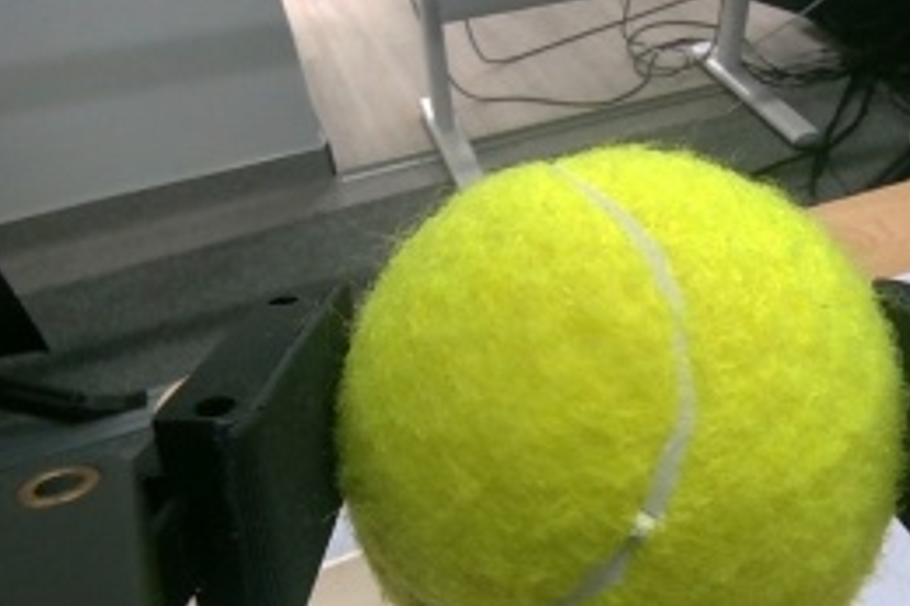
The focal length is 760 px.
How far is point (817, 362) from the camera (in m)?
0.08
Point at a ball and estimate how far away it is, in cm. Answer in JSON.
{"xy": [614, 425], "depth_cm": 7.7}
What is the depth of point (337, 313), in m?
0.10
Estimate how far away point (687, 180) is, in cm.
8.9
